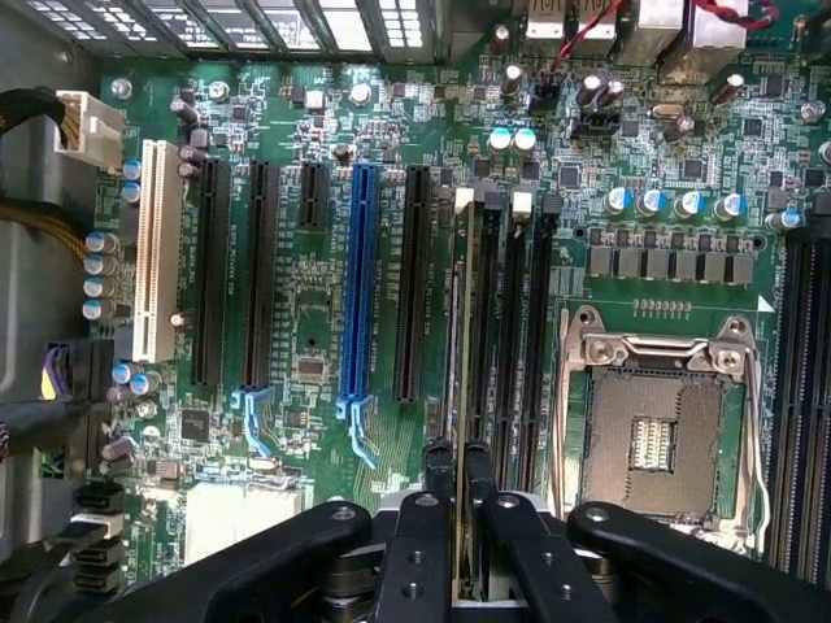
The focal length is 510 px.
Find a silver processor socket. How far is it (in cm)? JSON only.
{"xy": [656, 421], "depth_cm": 19.4}
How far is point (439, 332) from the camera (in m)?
0.201
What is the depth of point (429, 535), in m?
0.096
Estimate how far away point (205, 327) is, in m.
0.200
